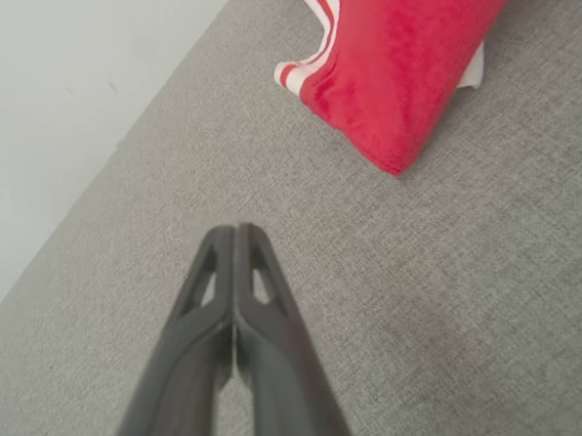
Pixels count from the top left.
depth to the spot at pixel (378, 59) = 16.2 cm
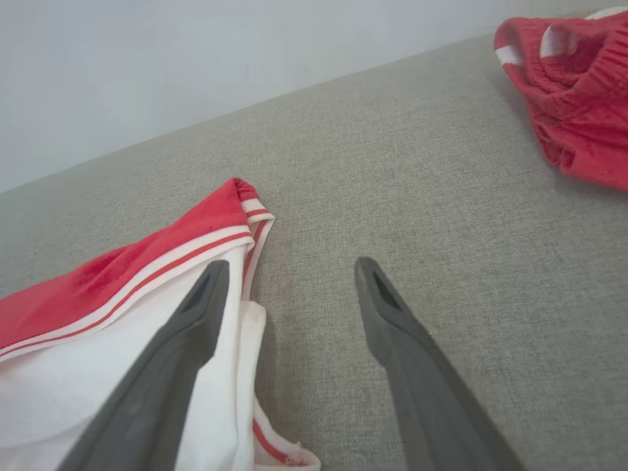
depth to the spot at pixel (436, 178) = 18.6 cm
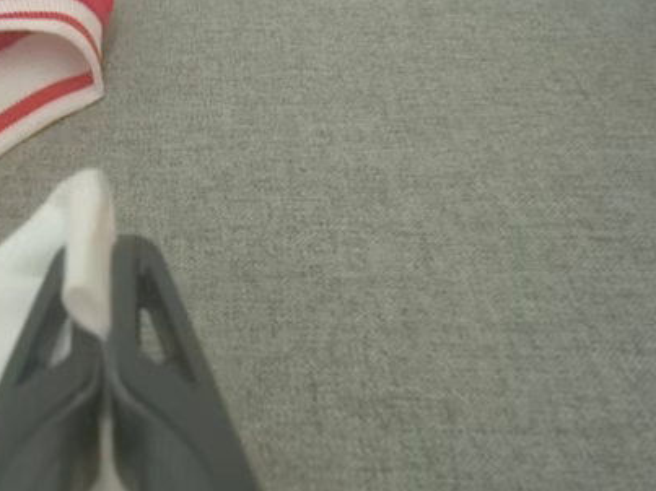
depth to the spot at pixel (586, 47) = 20.6 cm
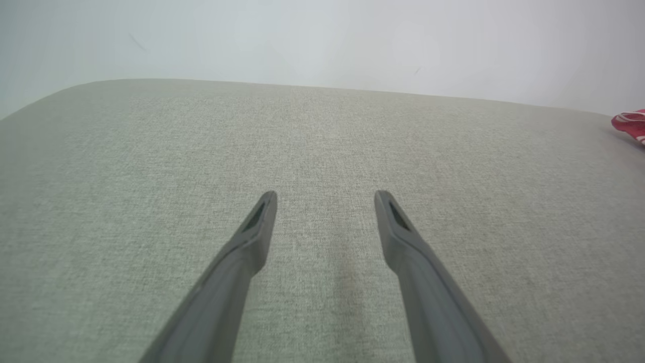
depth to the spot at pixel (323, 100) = 30.1 cm
